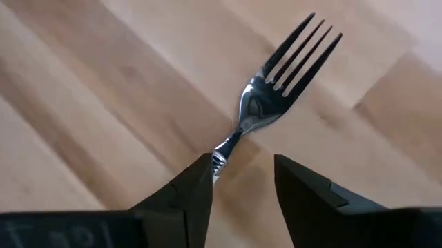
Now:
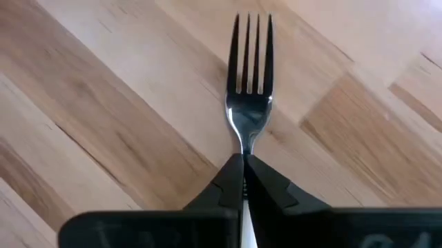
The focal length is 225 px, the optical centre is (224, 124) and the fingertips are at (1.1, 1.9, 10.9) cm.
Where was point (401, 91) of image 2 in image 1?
out of view
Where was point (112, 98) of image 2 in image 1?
[161, 82]
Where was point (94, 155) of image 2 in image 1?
[144, 138]
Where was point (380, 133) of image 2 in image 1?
out of view
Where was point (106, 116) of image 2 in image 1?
[156, 100]
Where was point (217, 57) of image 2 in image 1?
[266, 39]
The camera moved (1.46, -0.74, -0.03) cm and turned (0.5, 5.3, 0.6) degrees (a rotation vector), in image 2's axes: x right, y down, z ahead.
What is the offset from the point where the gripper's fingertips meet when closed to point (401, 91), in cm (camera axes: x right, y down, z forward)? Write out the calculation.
Same point in image 1: out of view, so can't triangulate
Depth ≈ 11.2 cm
Right of the camera = (x − centre x) × depth ÷ focal length = (401 − 224) × 11.2 ÷ 225 = 8.8 cm
Down from the camera = (y − centre y) × depth ÷ focal length = (91 − 124) × 11.2 ÷ 225 = -1.6 cm
From the fingertips = (right, down, depth) − fingertips = (8.8, -1.6, 11.2) − (1.1, 1.9, 10.9) = (7.7, -3.5, 0.3) cm
Between the fingers? no
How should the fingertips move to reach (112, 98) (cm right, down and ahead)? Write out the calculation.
Same point in image 1: (161, 82)
Lens distortion: small
Without the rotation = (161, 82) rotated by (-0.5, -5.3, -0.6) degrees = (138, 84)
Disparity in x = 138 − 112 = 26 px
Pixels from centre = 138 − 224 = -86 px
Depth = (focal length × move right − pixels from centre × move ahead) ÷ disparity = (225 × 1.46 − (-86) × (-0.03)) ÷ 26 = (328.5 − 2.58) ÷ 26 = 325.92 ÷ 26 = 12.5 cm
Right of the camera = (x − centre x) × depth ÷ focal length = (112 − 224) × 12.5 ÷ 225 = -6.2 cm
Down from the camera = (y − centre y) × depth ÷ focal length = (98 − 124) × 12.5 ÷ 225 = -1.4 cm
From the fingertips = (right, down, depth) − fingertips = (-6.2, -1.4, 12.5) − (1.1, 1.9, 10.9) = (-7.3, -3.3, 1.6) cm
Between the fingers? no
